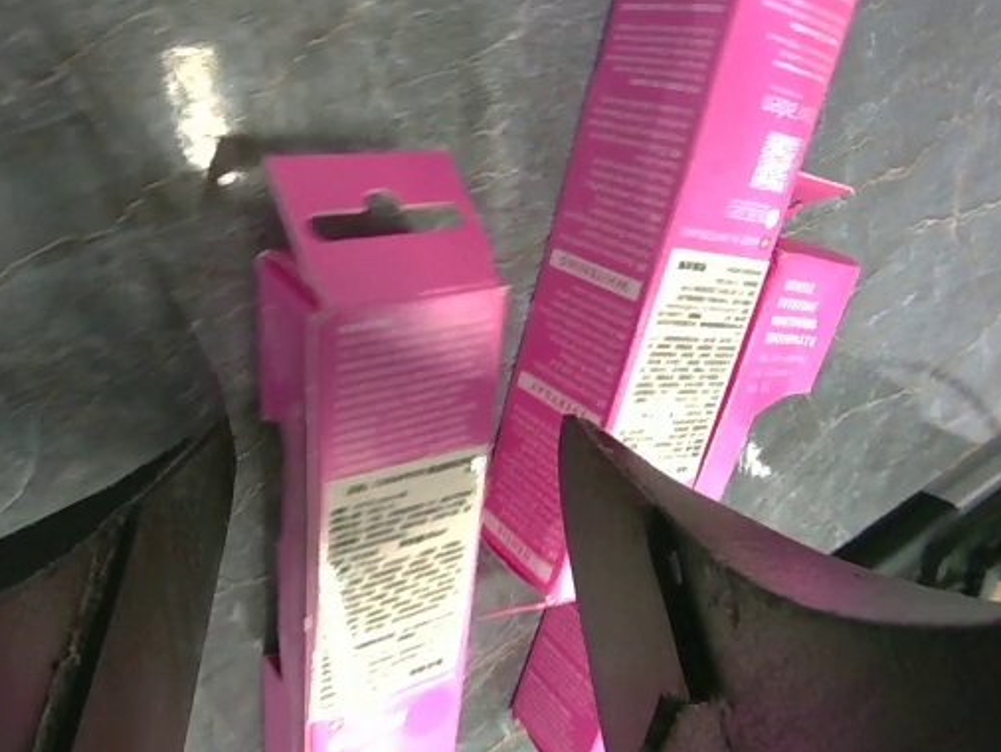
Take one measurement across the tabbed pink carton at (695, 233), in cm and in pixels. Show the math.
Real span ≈ 4.7 cm
Edge pixels: (560, 195), (769, 255)
Span in the image = √((769 − 560)² + (255 − 195)²) = 217 px
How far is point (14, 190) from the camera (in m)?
0.118
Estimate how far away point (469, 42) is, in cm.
14.9
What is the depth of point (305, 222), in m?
0.120
